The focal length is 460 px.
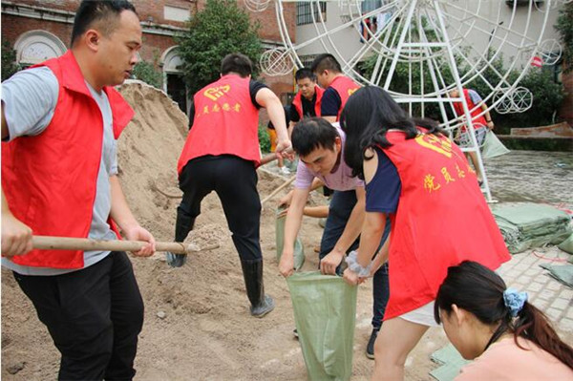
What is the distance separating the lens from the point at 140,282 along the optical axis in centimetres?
328

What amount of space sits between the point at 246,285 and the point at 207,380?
0.74 m

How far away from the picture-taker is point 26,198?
4.51 feet

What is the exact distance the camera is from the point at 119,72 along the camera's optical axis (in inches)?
60.9

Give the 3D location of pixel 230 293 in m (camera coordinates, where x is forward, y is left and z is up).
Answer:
(3.26, 0.40, -0.74)

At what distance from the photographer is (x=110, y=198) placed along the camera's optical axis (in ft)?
5.60

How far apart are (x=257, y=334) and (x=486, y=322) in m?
1.73

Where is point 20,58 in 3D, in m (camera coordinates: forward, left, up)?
(11.70, 6.83, 3.39)

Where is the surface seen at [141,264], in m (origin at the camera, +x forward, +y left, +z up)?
(3.49, 1.11, -0.57)

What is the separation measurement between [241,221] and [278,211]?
93cm

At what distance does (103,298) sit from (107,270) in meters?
0.10

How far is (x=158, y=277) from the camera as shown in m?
3.29

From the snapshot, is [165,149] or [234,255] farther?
[165,149]

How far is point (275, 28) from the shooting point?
1733 cm

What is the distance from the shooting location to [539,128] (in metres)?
13.1

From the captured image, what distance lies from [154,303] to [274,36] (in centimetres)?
1569

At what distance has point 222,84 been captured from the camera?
9.66 ft

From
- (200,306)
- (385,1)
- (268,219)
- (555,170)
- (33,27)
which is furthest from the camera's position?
(33,27)

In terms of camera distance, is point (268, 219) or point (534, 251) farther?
point (268, 219)

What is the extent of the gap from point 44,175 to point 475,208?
1.45 metres

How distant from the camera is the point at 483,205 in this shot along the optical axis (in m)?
1.72

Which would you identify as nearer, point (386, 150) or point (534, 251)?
point (386, 150)

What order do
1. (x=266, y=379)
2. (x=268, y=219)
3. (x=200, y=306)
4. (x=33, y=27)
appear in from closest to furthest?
1. (x=266, y=379)
2. (x=200, y=306)
3. (x=268, y=219)
4. (x=33, y=27)
